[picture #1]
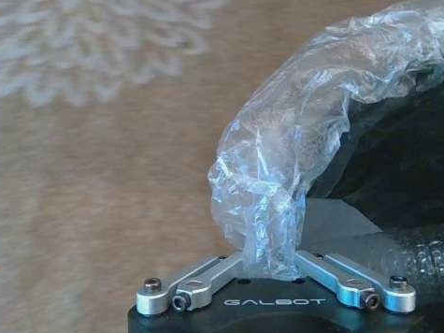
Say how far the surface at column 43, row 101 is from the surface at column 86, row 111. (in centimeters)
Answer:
5.7
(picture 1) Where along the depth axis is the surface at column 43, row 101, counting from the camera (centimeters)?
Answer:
50.3
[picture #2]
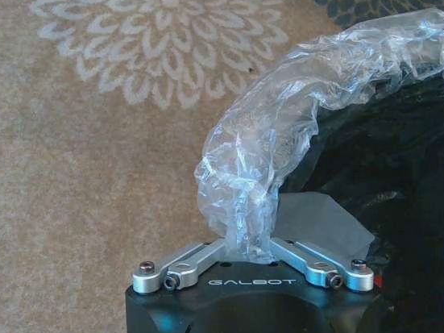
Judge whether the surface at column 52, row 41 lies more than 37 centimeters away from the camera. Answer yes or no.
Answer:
Yes.
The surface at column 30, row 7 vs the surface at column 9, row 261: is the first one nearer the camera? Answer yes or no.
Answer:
No.
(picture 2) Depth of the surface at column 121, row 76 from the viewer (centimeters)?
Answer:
51.9
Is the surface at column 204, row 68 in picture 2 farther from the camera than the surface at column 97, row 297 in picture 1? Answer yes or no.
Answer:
Yes.
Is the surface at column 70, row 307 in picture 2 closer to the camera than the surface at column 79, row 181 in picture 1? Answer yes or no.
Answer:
Yes.
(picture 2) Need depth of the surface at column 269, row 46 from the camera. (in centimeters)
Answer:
59.6
